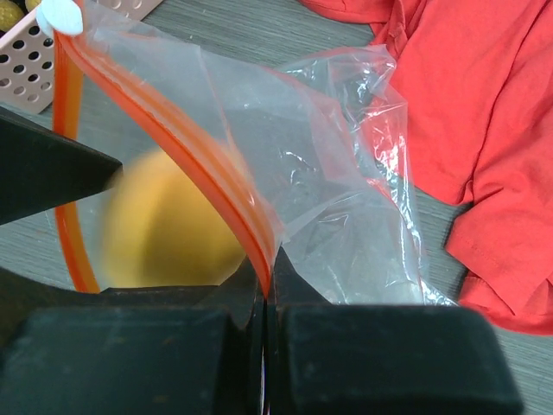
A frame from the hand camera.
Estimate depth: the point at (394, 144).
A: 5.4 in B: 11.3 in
B
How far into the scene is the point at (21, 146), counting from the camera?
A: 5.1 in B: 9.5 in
A
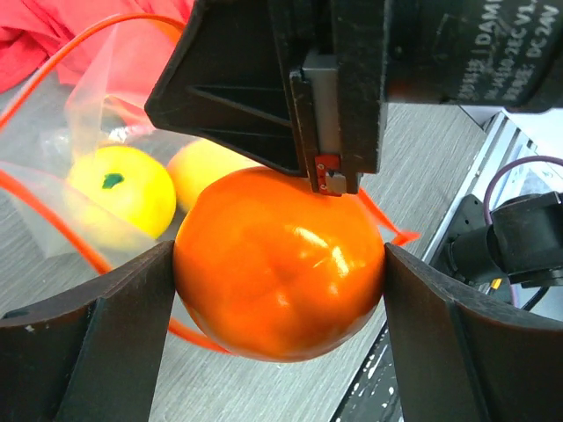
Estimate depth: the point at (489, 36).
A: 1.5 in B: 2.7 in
B
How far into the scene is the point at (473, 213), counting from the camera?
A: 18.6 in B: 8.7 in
A
